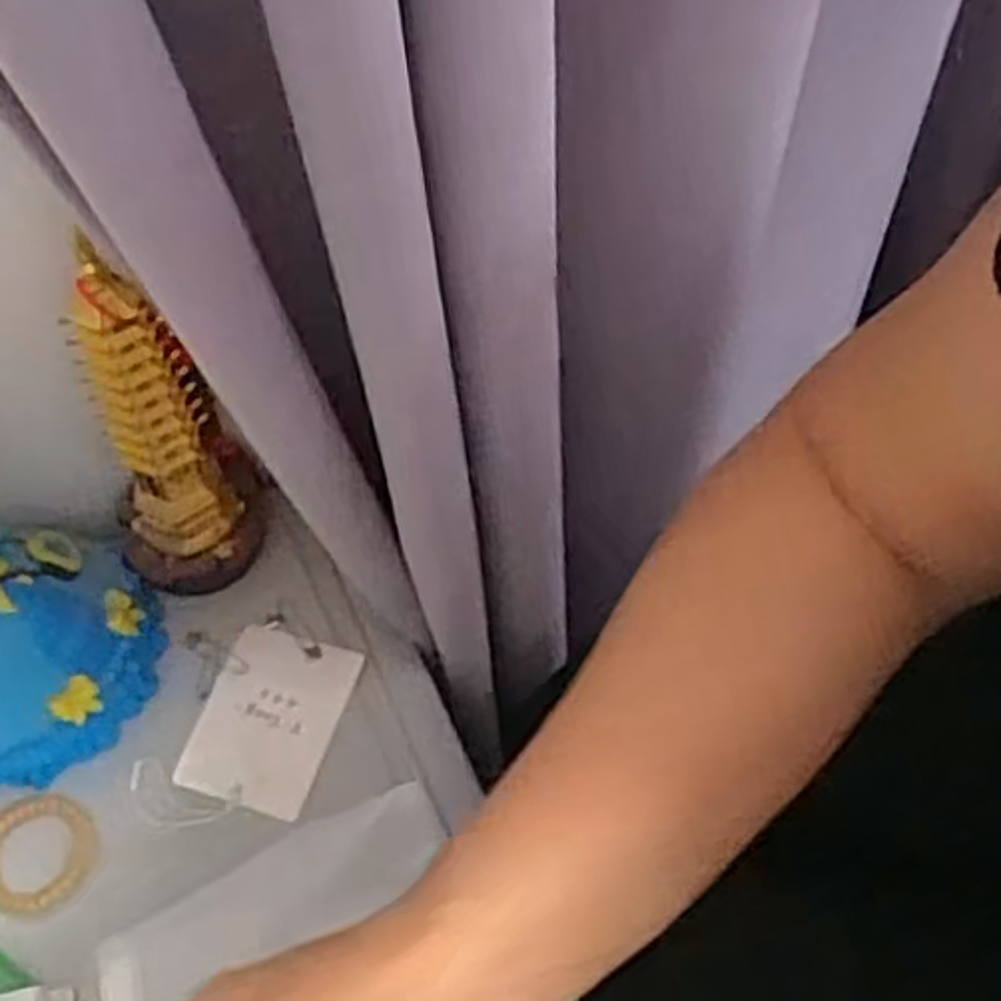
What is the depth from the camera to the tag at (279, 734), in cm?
61.9
